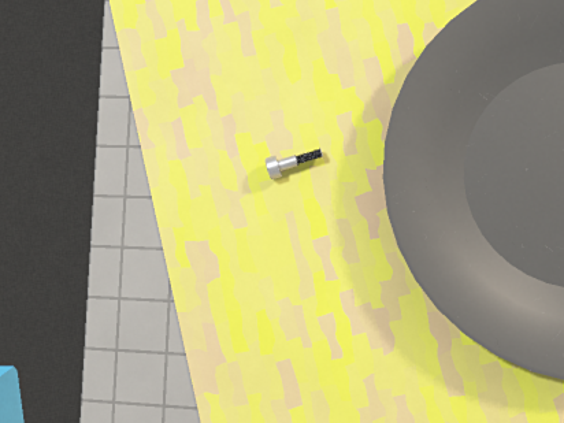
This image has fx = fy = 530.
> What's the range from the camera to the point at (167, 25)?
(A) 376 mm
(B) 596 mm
(A)
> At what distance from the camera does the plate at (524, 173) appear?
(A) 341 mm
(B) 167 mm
(A)
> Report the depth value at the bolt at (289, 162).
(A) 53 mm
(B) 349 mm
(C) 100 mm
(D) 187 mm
(B)
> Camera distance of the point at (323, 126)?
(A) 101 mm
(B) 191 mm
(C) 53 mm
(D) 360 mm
(D)
